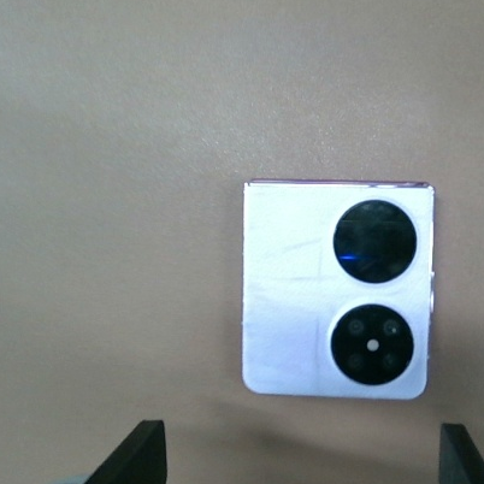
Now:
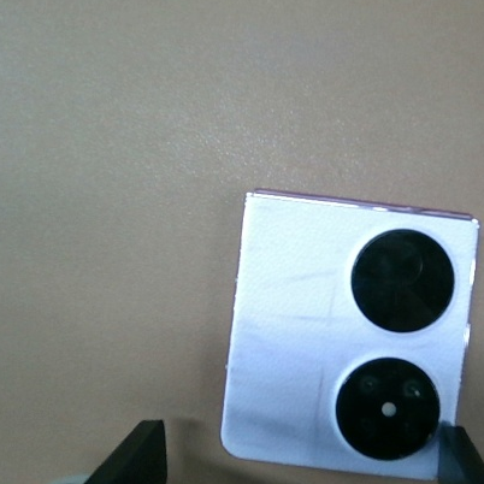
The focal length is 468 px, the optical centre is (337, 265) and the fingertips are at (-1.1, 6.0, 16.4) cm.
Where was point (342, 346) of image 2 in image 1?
[331, 298]
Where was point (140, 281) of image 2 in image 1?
[166, 263]
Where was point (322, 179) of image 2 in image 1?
[305, 166]
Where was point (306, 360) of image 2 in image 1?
[304, 312]
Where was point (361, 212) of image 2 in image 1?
[336, 189]
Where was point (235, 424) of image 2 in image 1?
[253, 367]
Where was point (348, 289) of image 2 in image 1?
[331, 252]
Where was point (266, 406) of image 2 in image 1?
[276, 351]
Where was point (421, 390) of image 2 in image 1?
[398, 328]
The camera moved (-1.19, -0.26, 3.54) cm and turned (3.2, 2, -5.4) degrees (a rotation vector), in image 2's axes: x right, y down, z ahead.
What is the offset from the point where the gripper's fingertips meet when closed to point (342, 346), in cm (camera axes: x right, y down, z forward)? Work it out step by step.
In image 1: (331, 298)
Lens distortion: small
Corrected for the turn = (331, 298) rotated by (-3.2, -2, 5.4) degrees = (310, 323)
Disparity in x = 310 − 342 = -32 px
Pixels from centre = 310 − 337 = -27 px
Depth = (focal length × move right − pixels from centre × move ahead) / disparity = (468 × (-1.19) − (-27) × 3.54) / (-32) = (-556.92 − (-95.58)) / (-32) = -461.34 / (-32) = 14.4 cm
Right of the camera = (x − centre x) × depth / focal length = (342 − 337) × 14.4 / 468 = 0.2 cm
Down from the camera = (y − centre y) × depth / focal length = (346 − 265) × 14.4 / 468 = 2.5 cm
From the fingertips = (right, down, depth) − fingertips = (0.2, 2.5, 14.4) − (-1.1, 6.0, 16.4) = (1.3, -3.5, -2.0) cm
Would the fingertips close on that exact spot? no
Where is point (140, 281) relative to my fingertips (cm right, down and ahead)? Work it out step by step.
In image 1: (166, 263)
Lens distortion: small
Corrected for the turn = (166, 263) rotated by (-3.2, -2, 5.4) degrees = (147, 272)
Disparity in y = 272 − 281 = -9 px, too small to triangulate
Depth ≈ 16.4 cm
Right of the camera = (x − centre x) × depth / focal length = (140 − 337) × 16.4 / 468 = -6.9 cm
Down from the camera = (y − centre y) × depth / focal length = (281 − 265) × 16.4 / 468 = 0.6 cm
From the fingertips = (right, down, depth) − fingertips = (-6.9, 0.6, 16.4) − (-1.1, 6.0, 16.4) = (-5.8, -5.4, 0.0) cm
Would the fingertips close on that exact spot? no
